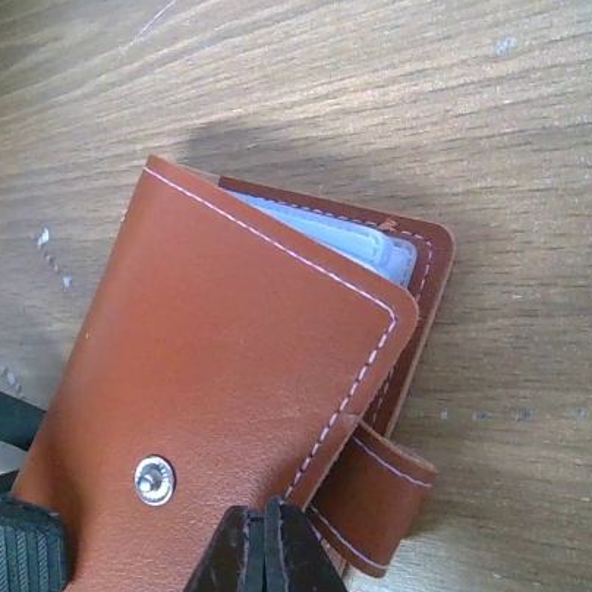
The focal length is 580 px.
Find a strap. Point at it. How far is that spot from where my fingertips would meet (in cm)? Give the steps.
Where the fingertips would meet: pixel (264, 538), depth ~ 9.6 cm
Strap: pixel (377, 500), depth ~ 9.7 cm
Ahead = object depth - fingertip depth = 9.7 - 9.6 = 0.1 cm
Right of the fingertips ~ 1.9 cm
Down from the fingertips ~ -0.6 cm
Straight-line distance = sqrt(ahead**2 + right**2 + down**2) = sqrt(0.1**2 + 1.9**2 + (-0.6)**2) = 2.0 cm
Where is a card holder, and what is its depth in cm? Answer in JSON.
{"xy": [216, 368], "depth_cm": 10.4}
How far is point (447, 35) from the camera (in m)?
0.108
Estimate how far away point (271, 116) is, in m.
0.130
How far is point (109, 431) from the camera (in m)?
0.115
